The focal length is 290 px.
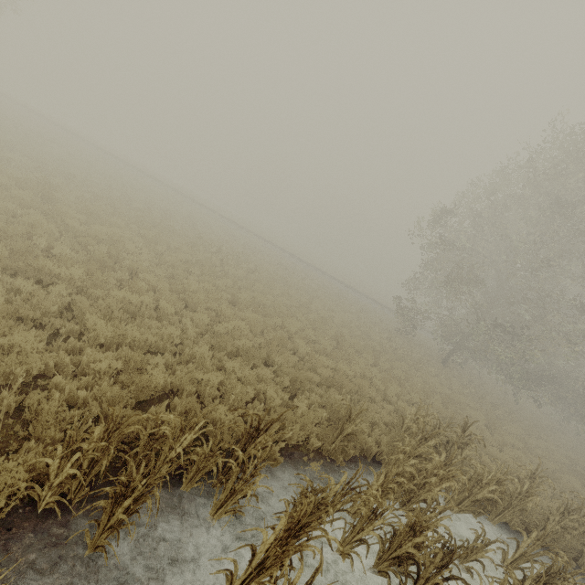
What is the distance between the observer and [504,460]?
11.9 metres

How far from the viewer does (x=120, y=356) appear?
612 cm

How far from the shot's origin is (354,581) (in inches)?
195

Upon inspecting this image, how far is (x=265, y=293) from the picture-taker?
15211mm

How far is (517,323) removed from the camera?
2188 cm

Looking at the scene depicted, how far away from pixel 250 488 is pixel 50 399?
3.27 meters

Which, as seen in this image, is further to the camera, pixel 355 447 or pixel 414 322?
pixel 414 322

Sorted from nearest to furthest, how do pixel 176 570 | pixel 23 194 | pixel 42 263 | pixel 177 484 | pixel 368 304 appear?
1. pixel 176 570
2. pixel 177 484
3. pixel 42 263
4. pixel 23 194
5. pixel 368 304

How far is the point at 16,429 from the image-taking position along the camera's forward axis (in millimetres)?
4141

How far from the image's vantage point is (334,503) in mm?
4883

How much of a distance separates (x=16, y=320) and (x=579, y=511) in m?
15.3

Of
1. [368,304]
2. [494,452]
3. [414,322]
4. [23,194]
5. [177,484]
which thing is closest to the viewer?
[177,484]

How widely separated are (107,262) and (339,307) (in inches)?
674

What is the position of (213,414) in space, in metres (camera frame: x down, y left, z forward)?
(2.37, 1.53, 5.68)

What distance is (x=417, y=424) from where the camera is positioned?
843cm

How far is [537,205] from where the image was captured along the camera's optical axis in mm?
17562

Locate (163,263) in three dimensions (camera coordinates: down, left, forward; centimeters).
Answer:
(-121, 543, 1228)

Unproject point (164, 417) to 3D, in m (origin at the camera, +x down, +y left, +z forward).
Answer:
(2.13, 2.17, 4.98)

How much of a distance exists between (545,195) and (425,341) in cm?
1728

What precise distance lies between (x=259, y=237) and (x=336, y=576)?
33.2m

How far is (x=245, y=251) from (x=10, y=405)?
20.1 meters

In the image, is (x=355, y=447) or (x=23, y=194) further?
(x=23, y=194)
